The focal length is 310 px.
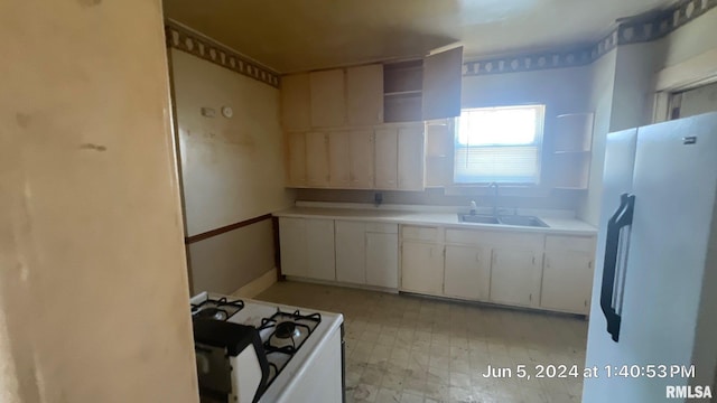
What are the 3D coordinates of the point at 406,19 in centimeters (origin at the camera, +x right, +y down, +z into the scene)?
(36, -136, 228)

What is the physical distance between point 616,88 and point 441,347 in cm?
246

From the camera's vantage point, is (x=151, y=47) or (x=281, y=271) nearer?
(x=151, y=47)

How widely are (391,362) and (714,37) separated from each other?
2.89 meters

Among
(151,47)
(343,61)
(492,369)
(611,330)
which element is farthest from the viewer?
(343,61)

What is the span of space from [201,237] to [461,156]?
8.91 feet

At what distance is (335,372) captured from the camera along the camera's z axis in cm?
129

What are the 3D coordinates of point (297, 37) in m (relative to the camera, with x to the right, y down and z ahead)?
(-0.52, -1.39, 2.58)

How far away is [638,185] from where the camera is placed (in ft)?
3.30

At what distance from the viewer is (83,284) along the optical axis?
1.24 ft

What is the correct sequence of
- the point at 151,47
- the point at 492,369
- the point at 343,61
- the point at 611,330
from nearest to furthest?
the point at 151,47 → the point at 611,330 → the point at 492,369 → the point at 343,61

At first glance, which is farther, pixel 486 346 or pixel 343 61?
pixel 343 61

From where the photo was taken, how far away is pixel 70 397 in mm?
362

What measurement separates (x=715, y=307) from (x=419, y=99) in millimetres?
2959

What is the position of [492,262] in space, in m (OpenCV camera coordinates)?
(1.26, 0.58, 2.88)

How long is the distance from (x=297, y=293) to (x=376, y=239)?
3.47 feet

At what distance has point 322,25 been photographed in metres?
2.36

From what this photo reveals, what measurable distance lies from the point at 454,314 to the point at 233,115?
2820 mm

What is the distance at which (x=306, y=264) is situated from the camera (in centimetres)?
354

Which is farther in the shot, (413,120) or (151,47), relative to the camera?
(413,120)

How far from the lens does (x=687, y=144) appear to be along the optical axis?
80 cm

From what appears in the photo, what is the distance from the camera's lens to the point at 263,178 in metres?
3.40

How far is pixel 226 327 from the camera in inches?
36.3
